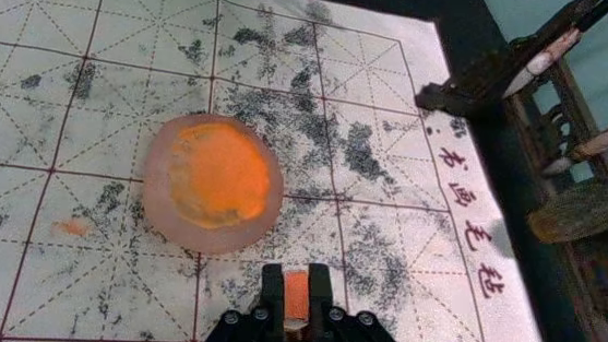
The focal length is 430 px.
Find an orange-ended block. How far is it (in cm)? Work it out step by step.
Pixel: (295, 280)
Edge pixels: (296, 271), (296, 318)
Apparent span = 318 - 271 = 47 px
True span ~ 1.6 cm
Depth = focal length * true span / apparent span = 430 * 1.6 / 47 = 14.6 cm
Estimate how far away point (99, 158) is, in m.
0.289
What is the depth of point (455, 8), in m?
0.529
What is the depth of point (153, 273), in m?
0.259
